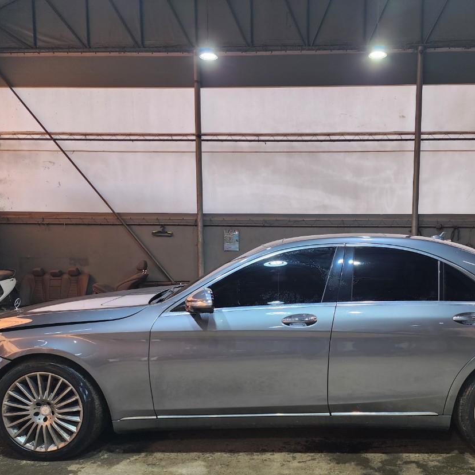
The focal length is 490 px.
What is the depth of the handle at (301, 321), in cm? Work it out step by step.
Opposite edges: (281, 320), (317, 320)
True span: about 22.4 cm
Span in the image = 317 - 281 = 36 px
Distance = focal length * true span / span in the image = 490 * 22.4 / 36 = 304.9 cm
